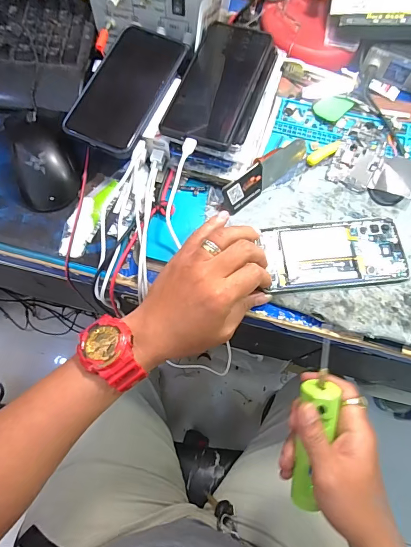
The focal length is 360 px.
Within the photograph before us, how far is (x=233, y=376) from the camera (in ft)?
3.592

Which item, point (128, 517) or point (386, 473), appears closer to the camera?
point (128, 517)

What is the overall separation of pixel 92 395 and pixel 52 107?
340 millimetres

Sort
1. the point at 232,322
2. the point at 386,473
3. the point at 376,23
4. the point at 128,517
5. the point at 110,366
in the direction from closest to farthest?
the point at 110,366 → the point at 232,322 → the point at 376,23 → the point at 128,517 → the point at 386,473

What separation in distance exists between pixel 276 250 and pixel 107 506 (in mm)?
408

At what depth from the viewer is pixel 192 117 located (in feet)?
1.732

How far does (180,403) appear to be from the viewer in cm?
109.0

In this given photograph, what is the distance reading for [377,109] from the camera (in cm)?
44.3

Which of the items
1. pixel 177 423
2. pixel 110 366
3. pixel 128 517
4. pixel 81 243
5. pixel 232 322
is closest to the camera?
pixel 110 366

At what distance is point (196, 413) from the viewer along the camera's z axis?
42.96 inches

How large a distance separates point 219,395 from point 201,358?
12.5 cm

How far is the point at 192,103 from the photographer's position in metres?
0.517

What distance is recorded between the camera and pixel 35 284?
1.089 meters

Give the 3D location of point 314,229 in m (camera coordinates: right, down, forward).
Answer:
(0.119, -0.048, 0.389)

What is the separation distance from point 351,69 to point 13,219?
1.506 feet

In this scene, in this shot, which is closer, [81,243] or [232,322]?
[232,322]

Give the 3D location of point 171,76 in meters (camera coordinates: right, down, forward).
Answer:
(-0.038, -0.220, 0.406)

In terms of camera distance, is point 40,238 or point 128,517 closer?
point 40,238

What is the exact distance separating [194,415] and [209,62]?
0.942 metres

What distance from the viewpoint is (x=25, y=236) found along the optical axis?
1.297 feet

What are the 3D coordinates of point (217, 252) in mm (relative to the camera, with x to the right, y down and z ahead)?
(11, -19, 328)

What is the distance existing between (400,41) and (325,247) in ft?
0.916

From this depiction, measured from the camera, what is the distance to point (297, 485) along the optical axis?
34.1 centimetres
